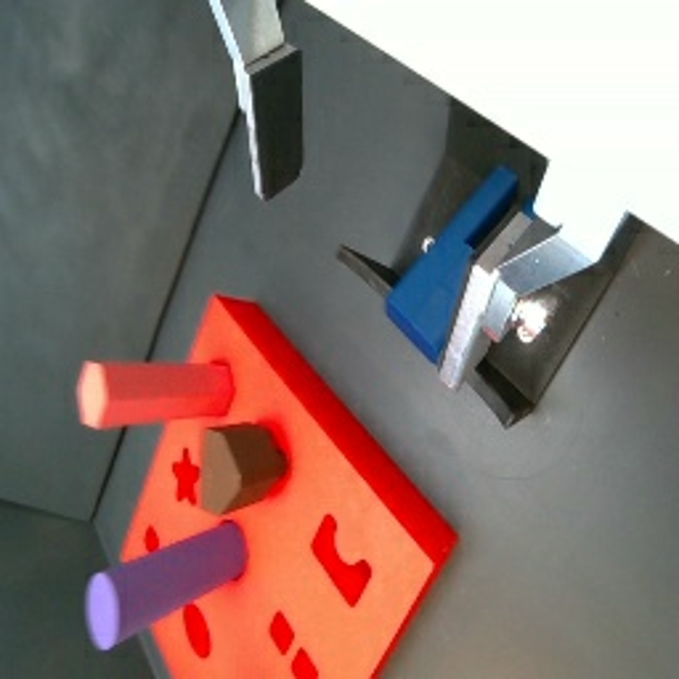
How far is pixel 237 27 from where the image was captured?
0.384 ft

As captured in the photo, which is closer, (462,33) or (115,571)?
(462,33)

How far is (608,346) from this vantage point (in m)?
0.235

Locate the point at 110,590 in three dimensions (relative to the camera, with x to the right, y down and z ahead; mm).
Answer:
(-128, 107, 238)

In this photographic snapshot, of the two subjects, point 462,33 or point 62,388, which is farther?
point 62,388

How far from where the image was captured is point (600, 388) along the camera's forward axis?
237mm

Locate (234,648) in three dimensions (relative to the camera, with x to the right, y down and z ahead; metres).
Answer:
(-0.075, 0.178, 0.319)

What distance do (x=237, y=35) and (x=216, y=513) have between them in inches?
8.35

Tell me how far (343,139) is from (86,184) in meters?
0.256

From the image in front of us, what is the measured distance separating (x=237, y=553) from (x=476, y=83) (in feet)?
0.969

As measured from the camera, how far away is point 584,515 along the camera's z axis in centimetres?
23.9

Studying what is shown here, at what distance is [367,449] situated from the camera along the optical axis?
0.295 meters

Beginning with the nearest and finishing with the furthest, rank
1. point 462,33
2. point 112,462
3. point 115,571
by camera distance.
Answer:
point 462,33
point 115,571
point 112,462

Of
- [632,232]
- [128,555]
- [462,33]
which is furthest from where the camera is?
[128,555]

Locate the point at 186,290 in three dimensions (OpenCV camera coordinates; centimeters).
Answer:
(-15.3, -4.2, 44.0)

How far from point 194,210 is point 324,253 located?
6.33 inches

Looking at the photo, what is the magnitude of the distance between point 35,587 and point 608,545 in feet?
1.802

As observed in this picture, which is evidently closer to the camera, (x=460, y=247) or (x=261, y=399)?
(x=460, y=247)

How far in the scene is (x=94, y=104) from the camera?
37.9cm

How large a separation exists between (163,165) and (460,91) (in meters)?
0.389

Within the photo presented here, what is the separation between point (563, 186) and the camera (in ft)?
0.284

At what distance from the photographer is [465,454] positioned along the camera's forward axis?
278mm

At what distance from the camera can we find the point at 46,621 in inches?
17.43
